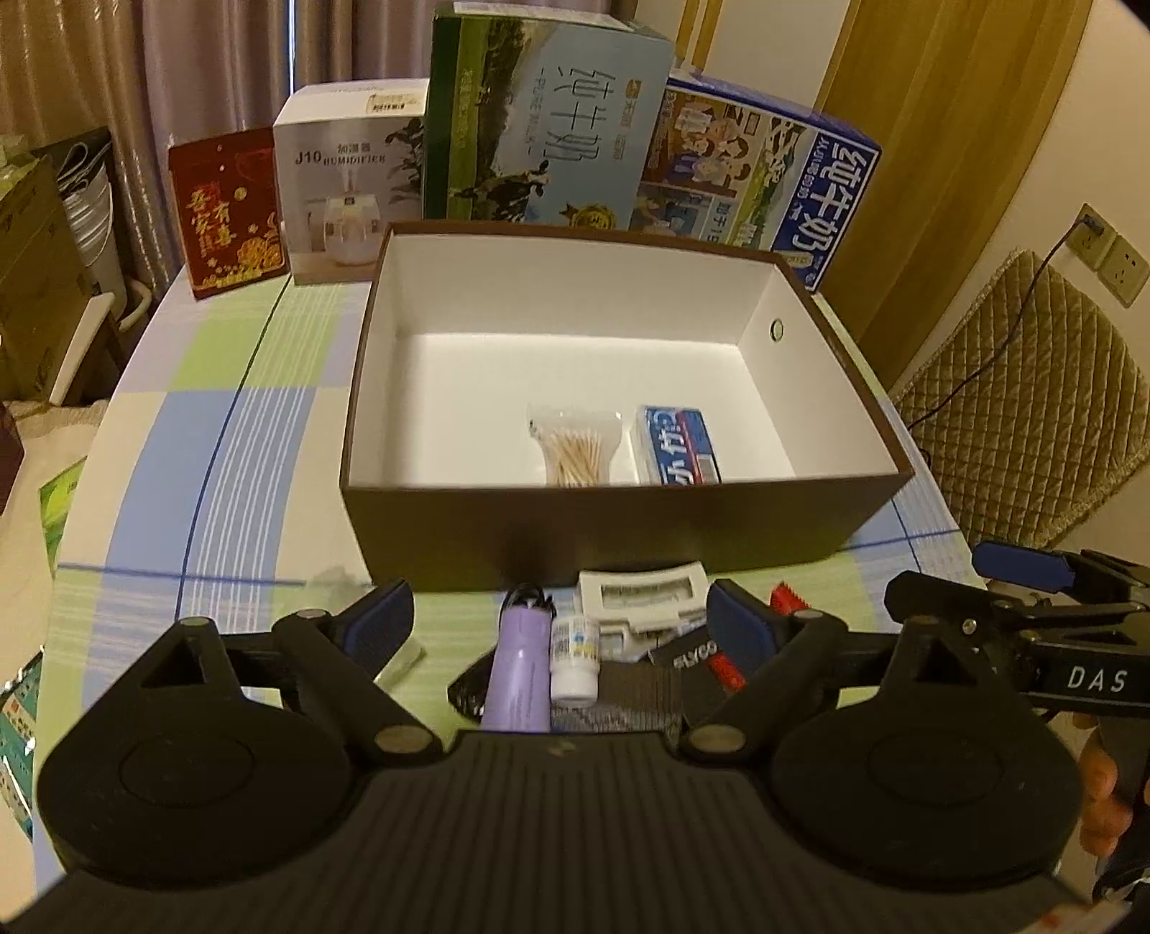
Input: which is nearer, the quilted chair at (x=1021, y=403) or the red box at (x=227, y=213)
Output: Closer: the red box
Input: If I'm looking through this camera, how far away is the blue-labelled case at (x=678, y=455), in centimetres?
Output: The depth is 38.5 centimetres.
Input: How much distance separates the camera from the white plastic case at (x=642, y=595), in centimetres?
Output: It's roughly 32.8 centimetres from the lens.
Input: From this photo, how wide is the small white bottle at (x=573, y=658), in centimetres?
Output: About 2.5 centimetres across.
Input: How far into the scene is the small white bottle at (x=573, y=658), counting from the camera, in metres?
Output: The small white bottle at (x=573, y=658) sits about 0.266 metres away.
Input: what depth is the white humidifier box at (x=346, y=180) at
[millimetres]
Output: Estimated at 402 millimetres.
